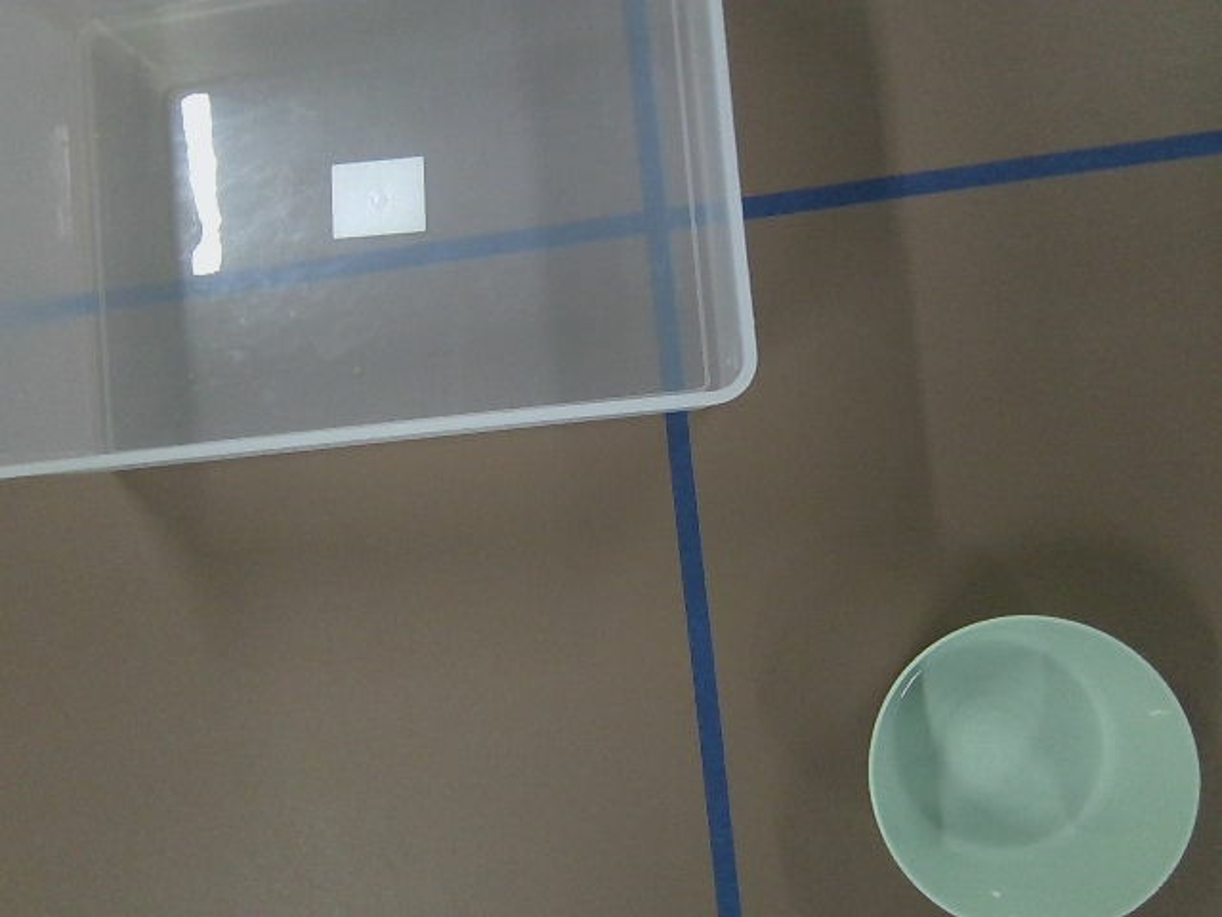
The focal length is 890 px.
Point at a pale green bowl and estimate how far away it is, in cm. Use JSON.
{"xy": [1037, 768], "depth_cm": 36.8}
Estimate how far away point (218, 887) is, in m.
0.41
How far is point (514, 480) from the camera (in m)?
0.40
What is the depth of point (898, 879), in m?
0.38
